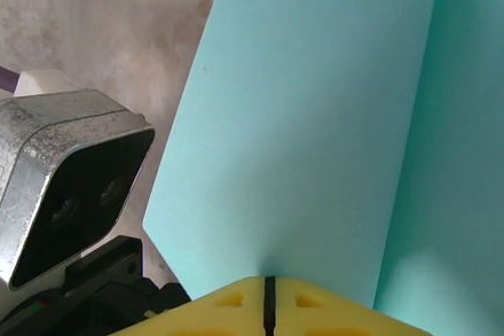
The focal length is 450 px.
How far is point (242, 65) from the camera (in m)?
0.09
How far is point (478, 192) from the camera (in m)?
0.09
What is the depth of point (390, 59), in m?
0.09
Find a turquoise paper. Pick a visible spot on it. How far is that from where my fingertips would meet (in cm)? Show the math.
Where the fingertips would meet: pixel (272, 300), depth ≈ 9.3 cm
Turquoise paper: pixel (281, 168), depth ≈ 9.1 cm
Forward = object depth − fingertip depth = 9.1 − 9.3 = -0.2 cm
Right of the fingertips ≈ 0.2 cm
Down from the fingertips ≈ -2.8 cm
Total distance = √(forward² + right² + down²) = √((-0.2)² + 0.2² + (-2.8)²) = 2.8 cm
